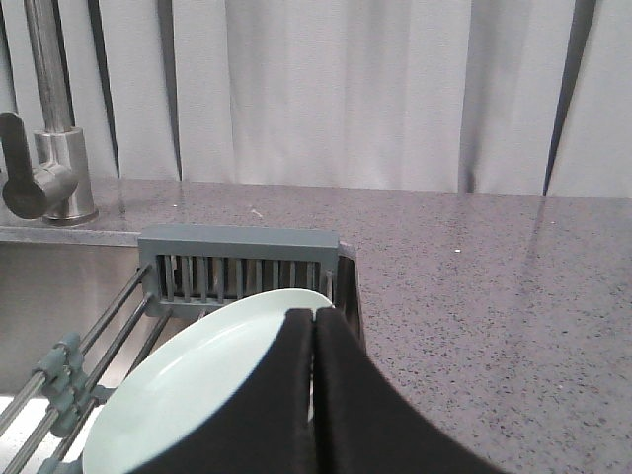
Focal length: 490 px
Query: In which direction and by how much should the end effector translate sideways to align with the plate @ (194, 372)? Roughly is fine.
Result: It comes to 89 millimetres left.
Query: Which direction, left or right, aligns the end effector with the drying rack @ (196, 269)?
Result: It's left for the drying rack @ (196, 269).
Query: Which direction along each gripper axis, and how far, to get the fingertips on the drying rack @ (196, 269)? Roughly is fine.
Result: The gripper should go 103 millimetres left, 124 millimetres down and 288 millimetres forward.
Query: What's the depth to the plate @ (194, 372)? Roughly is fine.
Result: Looks like 365 millimetres.
